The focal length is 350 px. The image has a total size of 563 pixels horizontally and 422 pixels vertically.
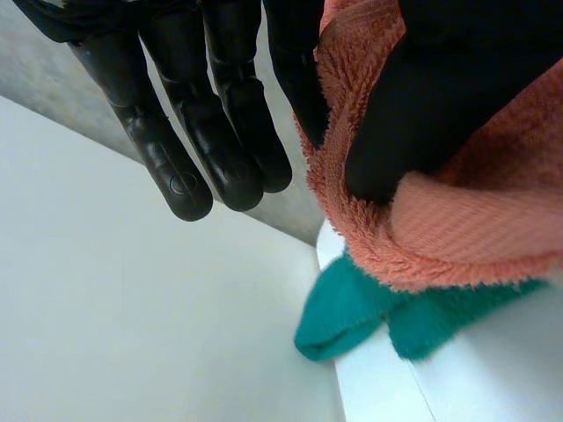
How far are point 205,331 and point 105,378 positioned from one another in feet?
0.31

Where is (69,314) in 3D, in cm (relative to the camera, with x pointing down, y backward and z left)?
(8.2, -28.0, 17.4)

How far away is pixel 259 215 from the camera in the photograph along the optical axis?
535 mm

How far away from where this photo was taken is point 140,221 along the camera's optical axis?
1.294 feet

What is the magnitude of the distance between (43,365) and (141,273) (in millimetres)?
114

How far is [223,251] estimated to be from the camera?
1.394 feet

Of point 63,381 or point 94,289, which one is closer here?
point 63,381

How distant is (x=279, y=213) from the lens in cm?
53.4

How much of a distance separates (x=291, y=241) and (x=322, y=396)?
0.23m

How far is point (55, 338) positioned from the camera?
26.1cm

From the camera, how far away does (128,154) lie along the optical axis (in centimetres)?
49.6

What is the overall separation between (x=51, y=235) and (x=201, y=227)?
0.16 metres

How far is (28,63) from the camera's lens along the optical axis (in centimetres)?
45.1

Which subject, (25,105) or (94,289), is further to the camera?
(25,105)

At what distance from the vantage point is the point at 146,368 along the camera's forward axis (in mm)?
273

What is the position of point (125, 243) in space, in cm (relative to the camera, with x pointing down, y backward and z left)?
(3.1, -36.0, 16.4)

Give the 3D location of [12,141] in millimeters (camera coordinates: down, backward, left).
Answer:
(-86, -406, 320)

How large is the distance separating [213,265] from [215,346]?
10.6cm

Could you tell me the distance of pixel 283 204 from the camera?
20.80 inches

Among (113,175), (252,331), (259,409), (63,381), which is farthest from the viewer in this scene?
(113,175)

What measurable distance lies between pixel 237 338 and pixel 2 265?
0.21m

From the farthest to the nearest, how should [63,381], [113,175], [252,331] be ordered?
[113,175] → [252,331] → [63,381]

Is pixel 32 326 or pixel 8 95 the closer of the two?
pixel 32 326
